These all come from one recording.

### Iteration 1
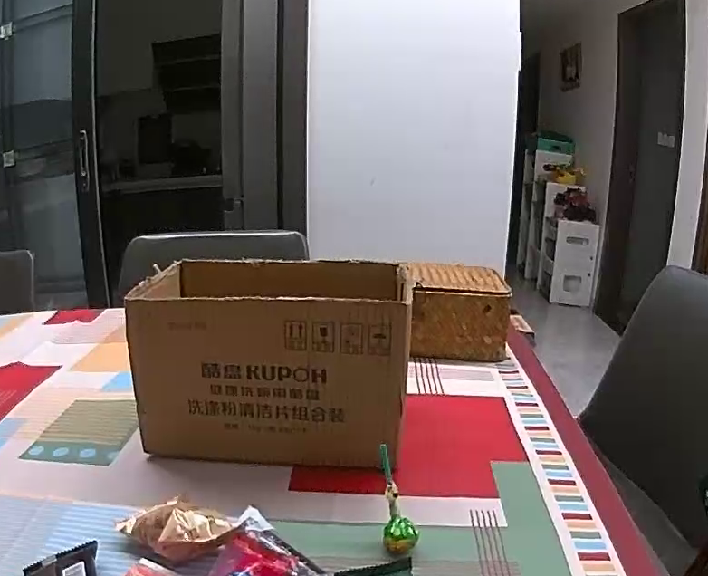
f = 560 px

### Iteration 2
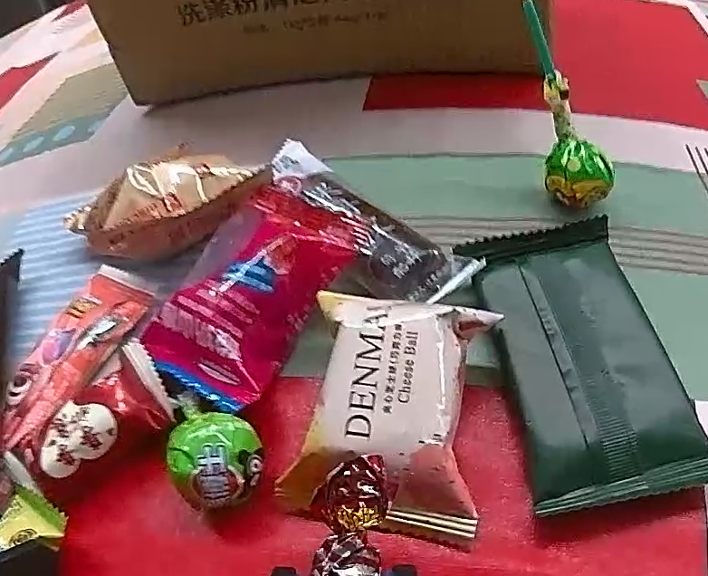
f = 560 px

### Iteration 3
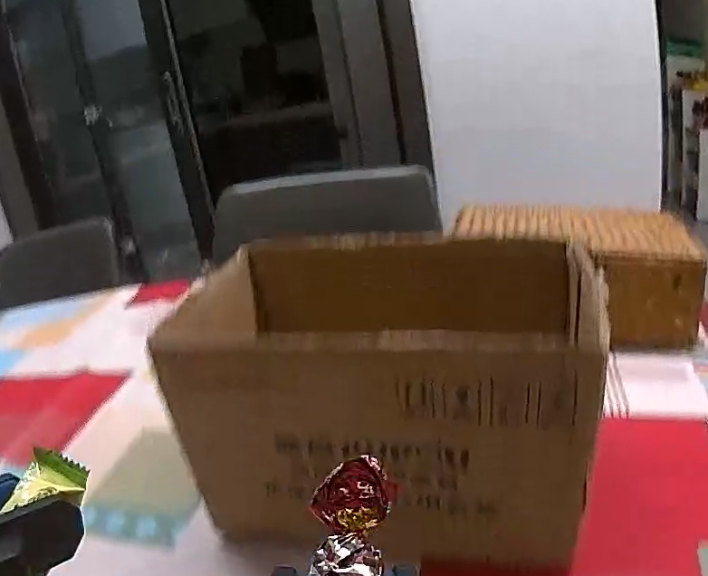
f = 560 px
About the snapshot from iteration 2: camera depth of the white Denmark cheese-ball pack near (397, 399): 12.4 cm
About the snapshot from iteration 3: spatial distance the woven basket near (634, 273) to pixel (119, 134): 172.7 cm
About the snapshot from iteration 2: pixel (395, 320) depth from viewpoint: 13.2 cm
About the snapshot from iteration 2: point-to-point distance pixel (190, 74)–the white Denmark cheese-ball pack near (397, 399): 24.4 cm
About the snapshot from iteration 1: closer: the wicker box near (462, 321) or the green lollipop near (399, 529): The green lollipop
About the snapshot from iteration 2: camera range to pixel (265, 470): 14.5 cm
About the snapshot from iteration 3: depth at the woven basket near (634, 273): 46.6 cm
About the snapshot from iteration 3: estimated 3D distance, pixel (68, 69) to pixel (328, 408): 191.8 cm
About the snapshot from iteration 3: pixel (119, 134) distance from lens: 174.8 cm
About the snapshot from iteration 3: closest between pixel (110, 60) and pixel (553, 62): Pixel (553, 62)
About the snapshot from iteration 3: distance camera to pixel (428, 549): 29.1 cm
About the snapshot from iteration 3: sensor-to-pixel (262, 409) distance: 27.5 cm
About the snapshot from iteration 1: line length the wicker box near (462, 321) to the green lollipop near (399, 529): 38.8 cm
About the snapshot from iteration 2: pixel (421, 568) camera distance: 12.0 cm
